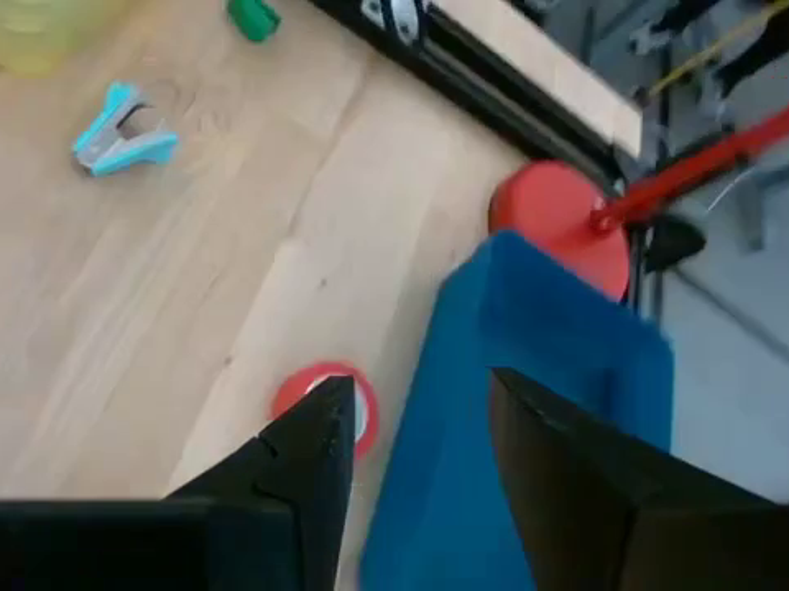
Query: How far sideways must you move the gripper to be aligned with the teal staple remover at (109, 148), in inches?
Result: left by 6.3 in
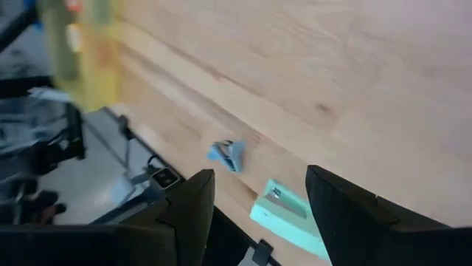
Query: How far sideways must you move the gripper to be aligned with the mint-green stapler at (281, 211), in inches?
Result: right by 1.7 in
